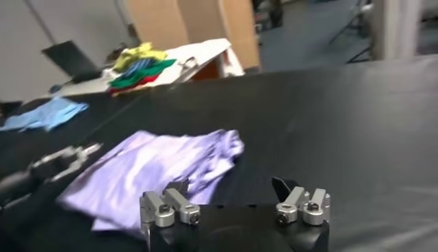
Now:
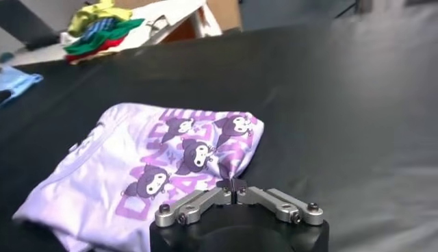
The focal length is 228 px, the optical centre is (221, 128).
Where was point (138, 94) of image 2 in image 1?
[174, 122]
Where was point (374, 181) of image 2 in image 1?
[377, 196]
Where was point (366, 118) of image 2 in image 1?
[372, 147]
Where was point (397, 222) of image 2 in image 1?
[396, 228]
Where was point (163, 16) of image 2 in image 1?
[193, 58]
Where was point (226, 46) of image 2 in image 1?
[251, 85]
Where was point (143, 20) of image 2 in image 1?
[175, 60]
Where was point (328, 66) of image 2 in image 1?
[340, 104]
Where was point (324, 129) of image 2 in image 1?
[336, 155]
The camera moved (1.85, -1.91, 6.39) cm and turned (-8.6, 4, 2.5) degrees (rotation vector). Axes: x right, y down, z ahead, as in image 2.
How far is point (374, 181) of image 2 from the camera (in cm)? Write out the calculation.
Match in image 1: (377, 196)
Lens distortion: small
Without the rotation = (377, 196) rotated by (8.6, -4, -2.5) degrees = (352, 152)
Shift in y = 152 − 181 = -29 px
Pixels from centre = 152 − 128 = 24 px
Depth = (focal length × move down − pixels from centre × move ahead) / shift = (228 × (-1.91) − 24 × 6.39) / (-29) = (-435.48 − 153.36) / (-29) = -588.84 / (-29) = 20.3 cm
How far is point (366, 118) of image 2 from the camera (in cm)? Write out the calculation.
Match in image 1: (372, 147)
Lens distortion: small
Without the rotation = (372, 147) rotated by (8.6, -4, -2.5) degrees = (350, 107)
Shift in x = 350 − 366 = -16 px
Pixels from centre = 350 − 221 = 129 px
Depth = (focal length × move right − pixels from centre × move ahead) / shift = (228 × 1.85 − 129 × 6.39) / (-16) = (421.8 − 824.31) / (-16) = -402.51 / (-16) = 25.2 cm
